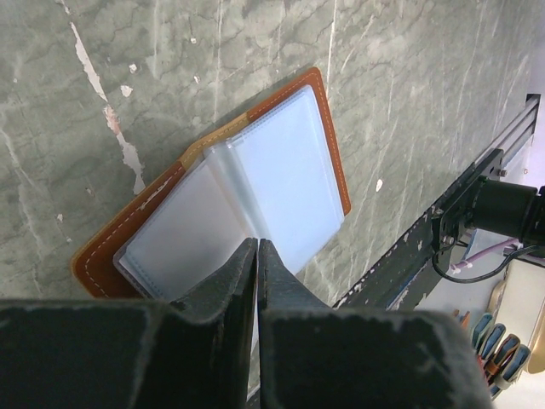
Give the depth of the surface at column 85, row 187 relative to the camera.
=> 4.8in
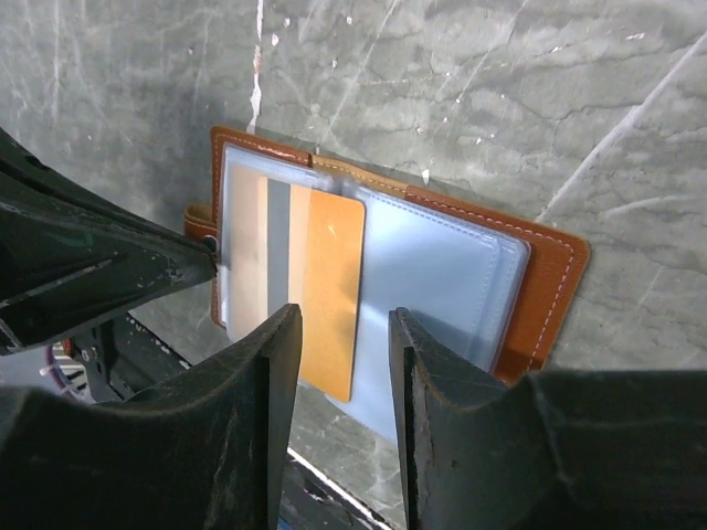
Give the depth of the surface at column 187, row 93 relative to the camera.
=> 8.0in
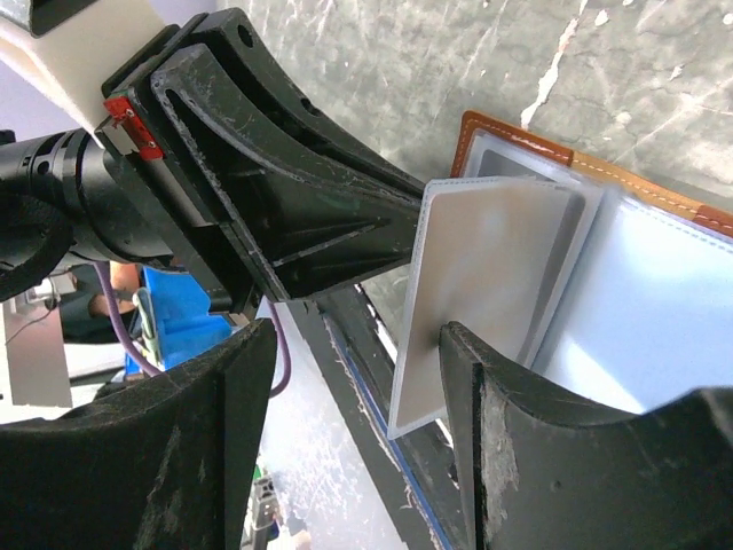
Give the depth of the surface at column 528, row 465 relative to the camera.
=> 2.5in
